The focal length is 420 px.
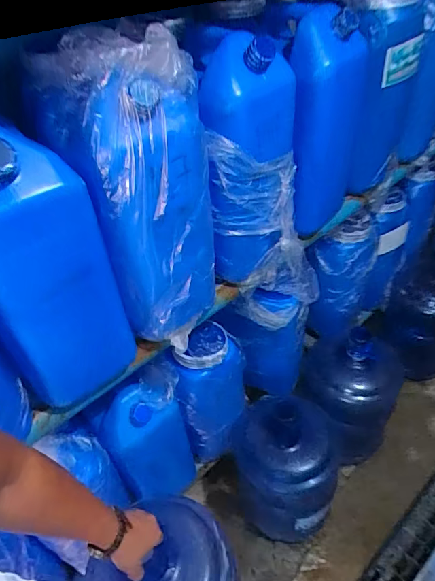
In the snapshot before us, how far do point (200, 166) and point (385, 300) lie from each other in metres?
0.998

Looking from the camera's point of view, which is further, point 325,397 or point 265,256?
point 325,397

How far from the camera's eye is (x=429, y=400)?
54.94 inches

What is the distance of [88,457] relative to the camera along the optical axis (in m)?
0.782

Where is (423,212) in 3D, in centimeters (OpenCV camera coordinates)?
(71.9, -27.2, 145.2)

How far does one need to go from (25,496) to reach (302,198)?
25.42 inches

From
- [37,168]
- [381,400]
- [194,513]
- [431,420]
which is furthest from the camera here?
[431,420]

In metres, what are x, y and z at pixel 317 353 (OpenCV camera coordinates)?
(0.301, 0.190, 1.255)

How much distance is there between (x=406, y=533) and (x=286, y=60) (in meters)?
1.089

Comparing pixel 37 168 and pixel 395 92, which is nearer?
pixel 37 168

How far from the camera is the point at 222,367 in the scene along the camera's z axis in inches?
34.29

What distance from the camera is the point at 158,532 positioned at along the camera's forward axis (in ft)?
2.039

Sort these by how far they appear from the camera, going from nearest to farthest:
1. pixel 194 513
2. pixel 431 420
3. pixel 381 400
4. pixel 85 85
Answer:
pixel 85 85 → pixel 194 513 → pixel 381 400 → pixel 431 420

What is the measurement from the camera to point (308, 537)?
1125 mm

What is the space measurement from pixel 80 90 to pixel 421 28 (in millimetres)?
767

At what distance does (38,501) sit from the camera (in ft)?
1.474

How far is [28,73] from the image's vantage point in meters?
0.602

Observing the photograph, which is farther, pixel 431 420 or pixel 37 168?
pixel 431 420

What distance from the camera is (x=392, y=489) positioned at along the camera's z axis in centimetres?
122.5

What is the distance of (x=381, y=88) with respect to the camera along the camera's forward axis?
856 millimetres

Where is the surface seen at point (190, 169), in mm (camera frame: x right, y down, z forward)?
(-36, -162, 553)

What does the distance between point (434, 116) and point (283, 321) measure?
66.5cm

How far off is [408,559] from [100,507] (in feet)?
2.748
